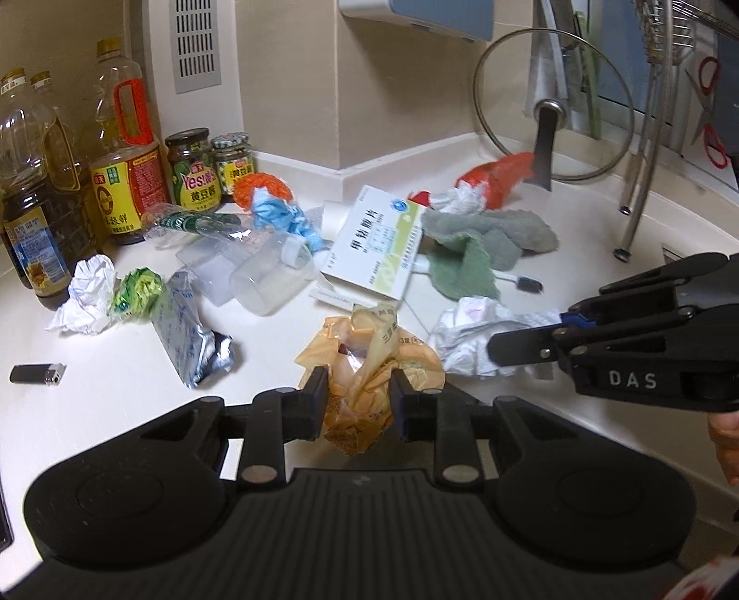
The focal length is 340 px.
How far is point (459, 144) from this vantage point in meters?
0.62

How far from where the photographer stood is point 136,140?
1.124 ft

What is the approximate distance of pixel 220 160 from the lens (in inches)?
17.75

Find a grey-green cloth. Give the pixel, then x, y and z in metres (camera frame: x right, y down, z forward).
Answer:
(480, 244), at (0.099, -0.037, 0.268)

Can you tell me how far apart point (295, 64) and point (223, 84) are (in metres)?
0.15

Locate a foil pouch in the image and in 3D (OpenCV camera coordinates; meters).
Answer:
[189, 332], at (-0.126, 0.031, 0.232)

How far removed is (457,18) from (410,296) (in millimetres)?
381

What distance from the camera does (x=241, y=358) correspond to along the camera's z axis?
0.26 metres

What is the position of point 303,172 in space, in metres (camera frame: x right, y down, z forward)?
(-0.077, -0.161, 0.451)

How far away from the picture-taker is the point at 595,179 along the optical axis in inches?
22.26

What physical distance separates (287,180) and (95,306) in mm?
319

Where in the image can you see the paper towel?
[467,332]

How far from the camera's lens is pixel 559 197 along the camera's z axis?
546mm

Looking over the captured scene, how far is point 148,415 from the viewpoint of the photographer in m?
0.21

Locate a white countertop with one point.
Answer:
(286, 341)

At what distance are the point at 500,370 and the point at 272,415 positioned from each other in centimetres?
14.3

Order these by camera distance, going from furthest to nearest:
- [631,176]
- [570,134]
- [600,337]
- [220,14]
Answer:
[570,134] → [631,176] → [220,14] → [600,337]

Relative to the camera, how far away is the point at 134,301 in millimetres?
270

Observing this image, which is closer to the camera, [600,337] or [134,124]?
[600,337]

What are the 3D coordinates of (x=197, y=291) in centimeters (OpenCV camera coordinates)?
(-16.2, 0.2, 32.0)

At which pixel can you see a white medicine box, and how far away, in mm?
(373, 244), 302 mm

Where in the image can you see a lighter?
[37,372]
